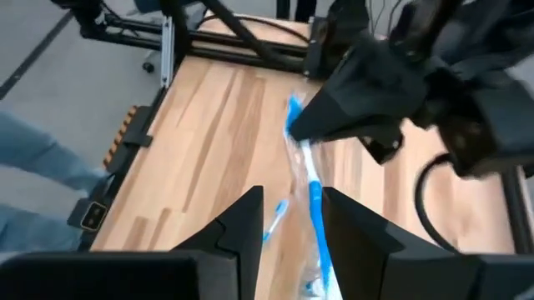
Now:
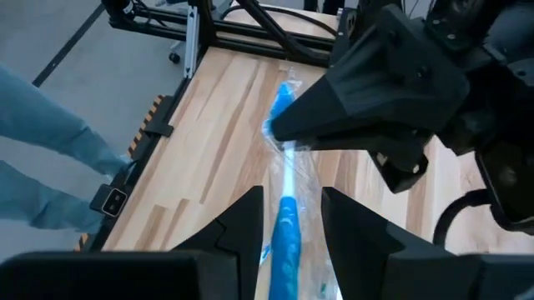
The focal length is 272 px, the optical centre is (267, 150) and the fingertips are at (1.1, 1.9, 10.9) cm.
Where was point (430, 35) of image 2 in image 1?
[395, 53]
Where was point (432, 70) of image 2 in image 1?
[401, 78]
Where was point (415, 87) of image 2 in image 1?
[390, 88]
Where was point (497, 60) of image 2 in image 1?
[442, 66]
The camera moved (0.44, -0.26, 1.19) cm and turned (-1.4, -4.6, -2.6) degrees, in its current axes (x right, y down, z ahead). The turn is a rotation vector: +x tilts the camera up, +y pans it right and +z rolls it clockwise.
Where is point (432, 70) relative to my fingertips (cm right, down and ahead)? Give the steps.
In image 1: (401, 78)
Lens distortion: small
Without the rotation = (401, 78) rotated by (1.4, 4.6, 2.6) degrees = (434, 74)
Parallax in y = 74 - 70 = 4 px, too small to triangulate
Estimated depth: about 11.6 cm
Right of the camera = (x - centre x) * depth / focal length = (432 - 267) * 11.6 / 272 = 7.0 cm
Down from the camera = (y - centre y) * depth / focal length = (70 - 150) * 11.6 / 272 = -3.4 cm
Offset = (right, down, depth) - fingertips = (7.0, -3.4, 11.6) - (1.1, 1.9, 10.9) = (5.9, -5.3, 0.7) cm
Between the fingers? no
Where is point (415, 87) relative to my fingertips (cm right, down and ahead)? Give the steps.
In image 1: (390, 88)
Lens distortion: small
Without the rotation = (390, 88) rotated by (1.4, 4.6, 2.6) degrees = (421, 85)
Parallax in x = 421 - 415 = 6 px, too small to triangulate
Estimated depth: about 12.7 cm
Right of the camera = (x - centre x) * depth / focal length = (415 - 267) * 12.7 / 272 = 6.9 cm
Down from the camera = (y - centre y) * depth / focal length = (87 - 150) * 12.7 / 272 = -2.9 cm
Offset = (right, down, depth) - fingertips = (6.9, -2.9, 12.7) - (1.1, 1.9, 10.9) = (5.8, -4.8, 1.8) cm
Between the fingers? no
